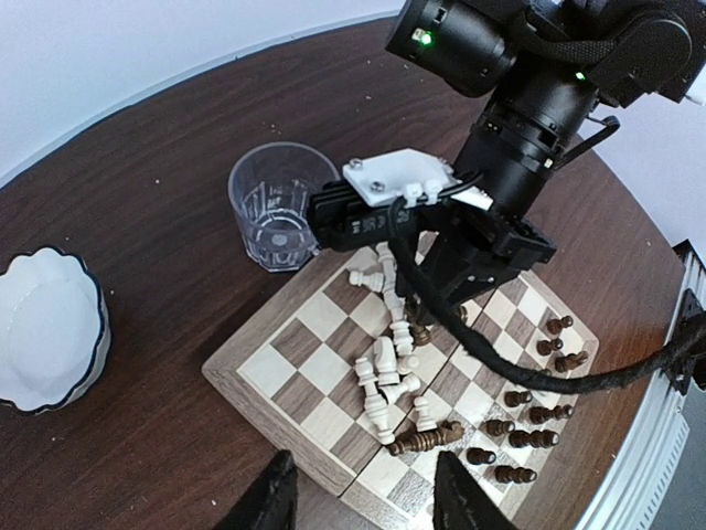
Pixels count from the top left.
* **approach-axis distance from fingertips to the white bowl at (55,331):** 13.9 centimetres
* **the board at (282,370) forward offset from the jaw tips along the gripper's pointing direction:** 15.6 centimetres
* **the white bowl side relative to gripper (left/right):** Left
* **the board side relative to gripper (left/right):** Left
